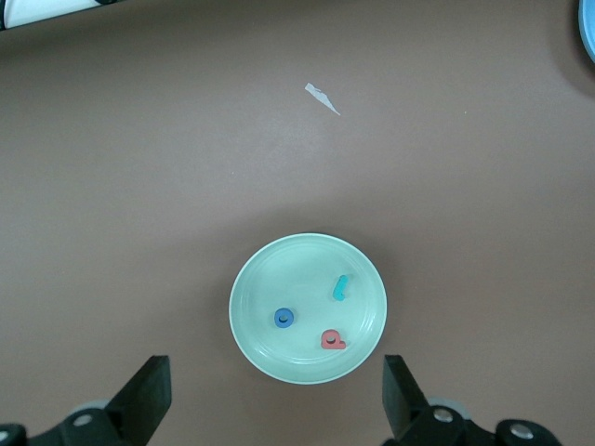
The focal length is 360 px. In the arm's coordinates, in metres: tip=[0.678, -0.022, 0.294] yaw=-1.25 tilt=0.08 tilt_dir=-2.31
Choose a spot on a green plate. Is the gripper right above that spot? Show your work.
Green plate: pixel (279, 269)
Going straight down, the gripper lands at: (283, 241)
Offset right in the image ≈ -0.006 m
Offset up in the image ≈ -0.039 m
Image right, in the arm's axes = (cos(yaw), sin(yaw)) = (cos(-1.25), sin(-1.25)) = (0.315, -0.949)
Image up, in the arm's axes = (-sin(yaw), cos(yaw)) = (0.949, 0.315)
Move = offset right × image right + offset up × image up = -0.006 × (0.315, -0.949) + (-0.039) × (0.949, 0.315) = (-0.039, -0.007) m
Target = tip + move = (0.678, -0.022) + (-0.039, -0.007) = (0.639, -0.029) m
Length of the move = √((-0.039)² + (-0.007)²) = 0.040 m
Lined up (within 0.02 m)? 0.040 ≥ 0.02, so no
